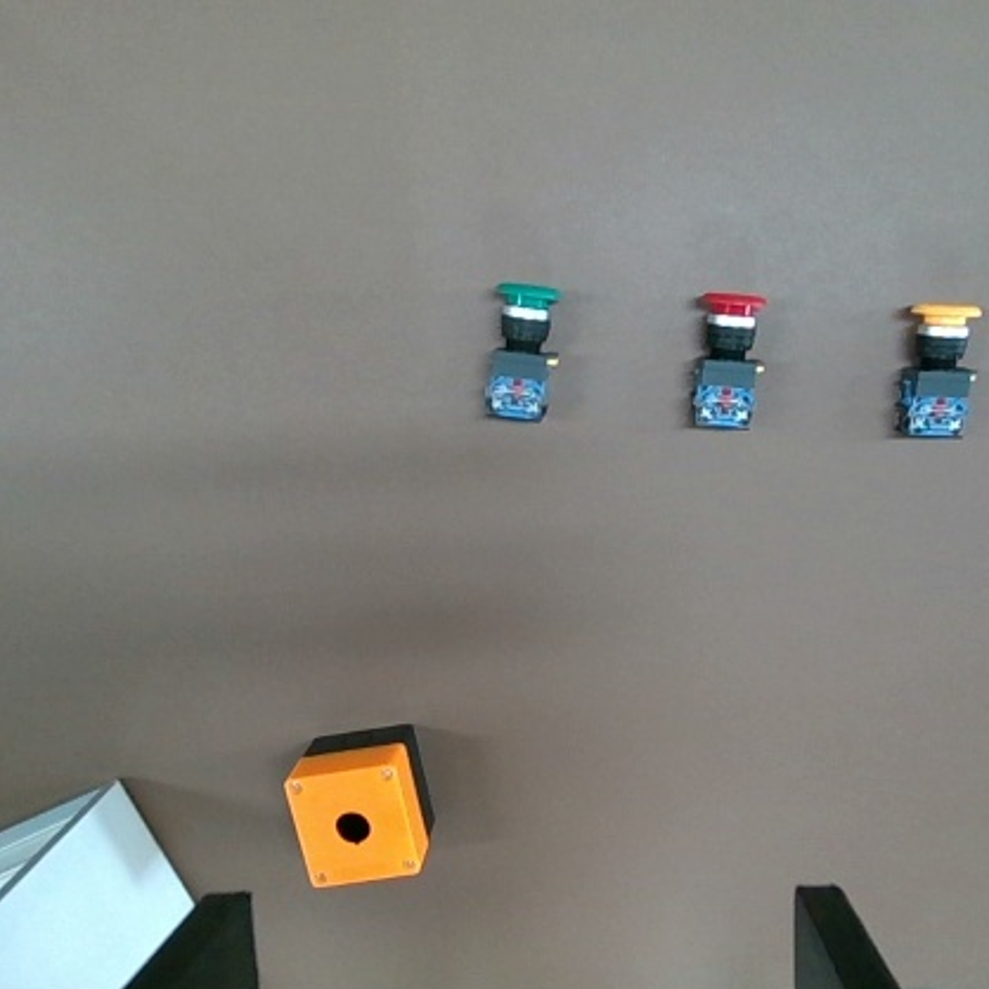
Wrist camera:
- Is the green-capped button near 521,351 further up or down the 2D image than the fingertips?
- Up.
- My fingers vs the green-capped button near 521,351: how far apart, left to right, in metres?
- Left 0.023 m.
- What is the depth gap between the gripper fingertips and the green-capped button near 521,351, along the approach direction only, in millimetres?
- 398 mm.
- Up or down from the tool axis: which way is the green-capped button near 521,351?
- Up.
